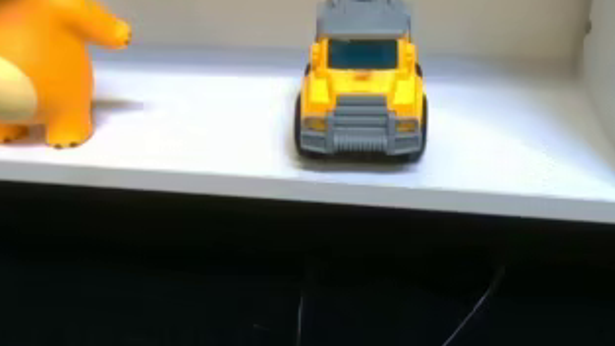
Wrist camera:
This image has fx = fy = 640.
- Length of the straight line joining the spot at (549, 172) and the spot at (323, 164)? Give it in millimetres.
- about 107mm
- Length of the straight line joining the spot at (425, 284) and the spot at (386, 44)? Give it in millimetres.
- about 152mm
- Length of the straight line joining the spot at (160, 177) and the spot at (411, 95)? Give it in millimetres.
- about 127mm
